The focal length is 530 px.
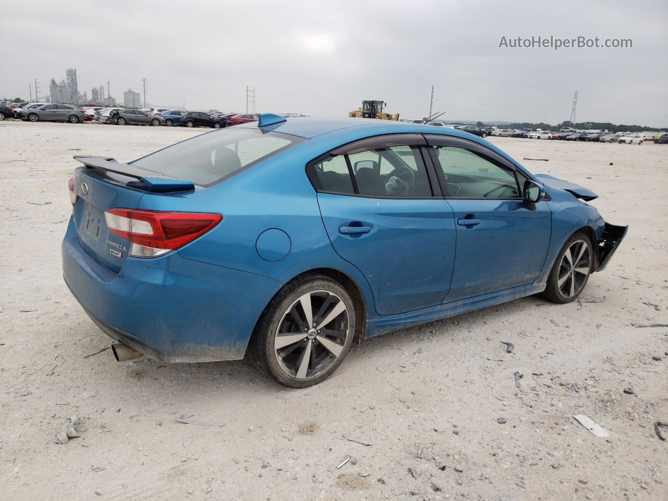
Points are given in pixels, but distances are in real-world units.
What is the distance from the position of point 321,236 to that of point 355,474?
127 centimetres

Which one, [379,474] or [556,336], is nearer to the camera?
[379,474]

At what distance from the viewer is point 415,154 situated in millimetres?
3703

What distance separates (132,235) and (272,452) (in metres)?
1.31

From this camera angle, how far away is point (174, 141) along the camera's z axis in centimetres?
2370

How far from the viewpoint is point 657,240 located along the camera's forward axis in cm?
764

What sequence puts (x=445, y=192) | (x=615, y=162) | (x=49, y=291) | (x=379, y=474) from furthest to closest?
(x=615, y=162) > (x=49, y=291) > (x=445, y=192) > (x=379, y=474)

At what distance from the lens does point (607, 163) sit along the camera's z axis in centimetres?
2270

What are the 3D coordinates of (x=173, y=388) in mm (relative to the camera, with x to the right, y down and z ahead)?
(-981, 841, 3246)

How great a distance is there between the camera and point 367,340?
4098 mm

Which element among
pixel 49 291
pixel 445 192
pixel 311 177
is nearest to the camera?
pixel 311 177

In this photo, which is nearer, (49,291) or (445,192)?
(445,192)

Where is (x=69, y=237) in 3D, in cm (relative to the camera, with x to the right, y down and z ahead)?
(-173, -9, 348)

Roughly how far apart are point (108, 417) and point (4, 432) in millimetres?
487

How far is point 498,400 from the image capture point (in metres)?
3.30

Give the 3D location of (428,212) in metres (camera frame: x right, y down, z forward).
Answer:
(0.63, -0.26, 3.57)

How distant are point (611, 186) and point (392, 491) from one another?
13.7 metres

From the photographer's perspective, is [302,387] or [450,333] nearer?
[302,387]

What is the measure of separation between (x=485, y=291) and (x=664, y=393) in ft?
4.38

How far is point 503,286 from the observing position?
14.1 ft

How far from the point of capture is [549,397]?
3.35 m

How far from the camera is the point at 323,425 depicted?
2.95m

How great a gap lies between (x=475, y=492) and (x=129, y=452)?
168 cm
